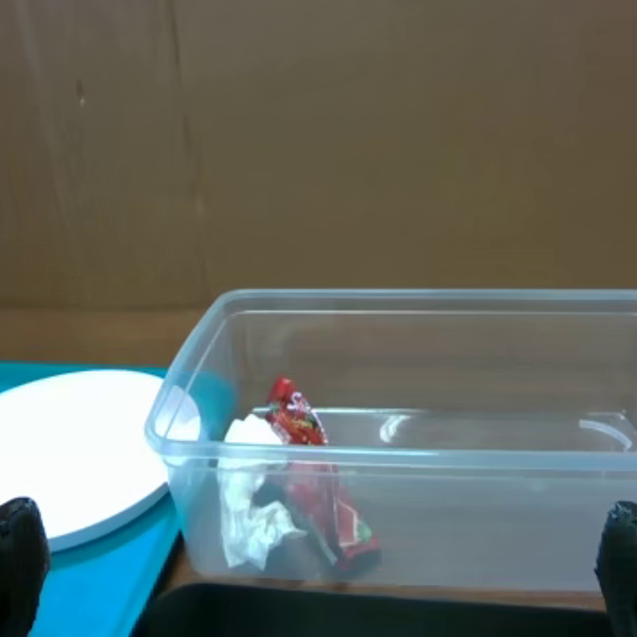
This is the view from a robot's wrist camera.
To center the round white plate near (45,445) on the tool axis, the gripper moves 19.7 cm left and 18.1 cm down.
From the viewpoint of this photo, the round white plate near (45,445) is 41.1 cm away.
